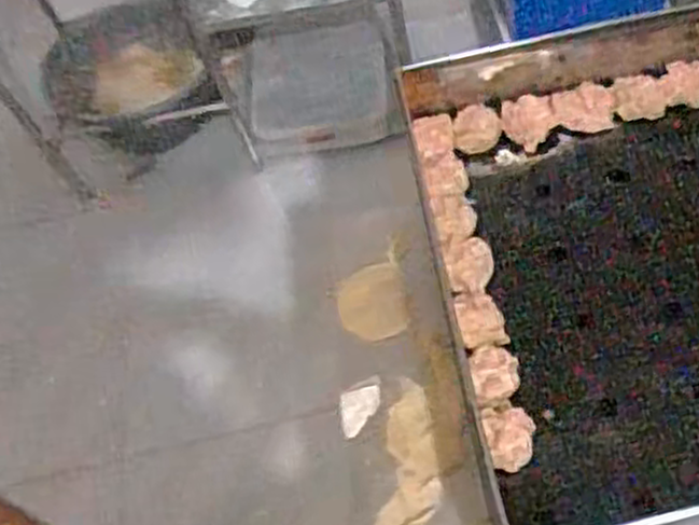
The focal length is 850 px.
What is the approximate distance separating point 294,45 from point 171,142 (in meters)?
0.342

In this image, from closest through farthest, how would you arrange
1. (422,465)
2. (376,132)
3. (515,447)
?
(515,447), (422,465), (376,132)

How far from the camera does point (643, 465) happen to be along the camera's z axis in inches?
24.50

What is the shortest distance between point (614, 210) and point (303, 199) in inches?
51.90

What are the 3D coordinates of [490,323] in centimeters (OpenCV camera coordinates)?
(10.3, 4.5, 60.9)

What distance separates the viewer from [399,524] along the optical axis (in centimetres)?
66.1

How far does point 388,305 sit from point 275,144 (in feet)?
3.985

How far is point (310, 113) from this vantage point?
1889mm

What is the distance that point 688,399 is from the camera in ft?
2.026

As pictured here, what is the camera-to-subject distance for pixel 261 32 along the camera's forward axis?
183.6 centimetres

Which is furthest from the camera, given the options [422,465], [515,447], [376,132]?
[376,132]

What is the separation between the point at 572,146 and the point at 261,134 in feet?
4.313

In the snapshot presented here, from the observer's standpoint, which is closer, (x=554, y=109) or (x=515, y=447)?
(x=515, y=447)

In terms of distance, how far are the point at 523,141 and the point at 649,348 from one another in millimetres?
209

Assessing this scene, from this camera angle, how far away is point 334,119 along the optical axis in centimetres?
191.1

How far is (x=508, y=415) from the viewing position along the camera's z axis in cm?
56.9

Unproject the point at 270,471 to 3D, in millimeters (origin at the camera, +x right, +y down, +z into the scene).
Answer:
(-63, 177, 742)

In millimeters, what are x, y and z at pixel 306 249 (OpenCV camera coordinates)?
(-93, -30, 2013)

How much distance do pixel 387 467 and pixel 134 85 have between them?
1.414 meters

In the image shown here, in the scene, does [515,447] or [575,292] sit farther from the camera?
[575,292]

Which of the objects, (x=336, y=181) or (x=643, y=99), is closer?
(x=643, y=99)

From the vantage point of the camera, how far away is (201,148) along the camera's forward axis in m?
1.942

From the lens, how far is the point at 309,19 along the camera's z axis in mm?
1822
